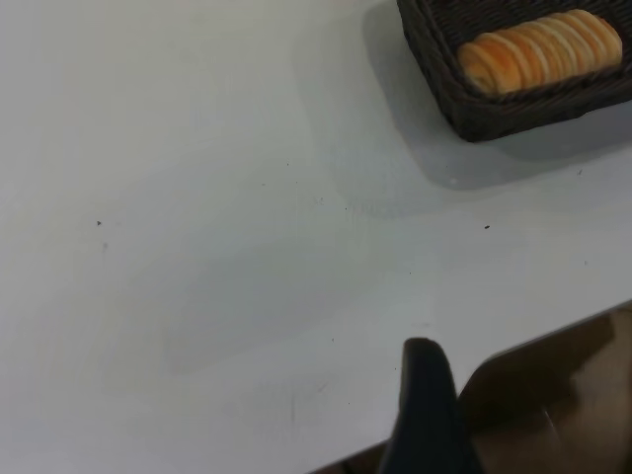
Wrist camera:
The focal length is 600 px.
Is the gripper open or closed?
Can't tell from this view

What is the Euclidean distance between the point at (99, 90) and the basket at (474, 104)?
32.0 cm or so.

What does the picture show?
A bread roll or pastry sits in a dark basket on a white surface, with a dark gripper part at the bottom edge.

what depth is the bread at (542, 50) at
The depth is 40.0 cm.

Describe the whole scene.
A mostly bare white surface with a few small dark specks fills most of the view. A dark basket holding a golden-brown, striped bread roll or pastry is at the top right. A blurry dark gripper part appears at the bottom, beside a brown area beyond the surface's edge.

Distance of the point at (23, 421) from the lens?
Roughly 41.7 cm from the viewpoint.

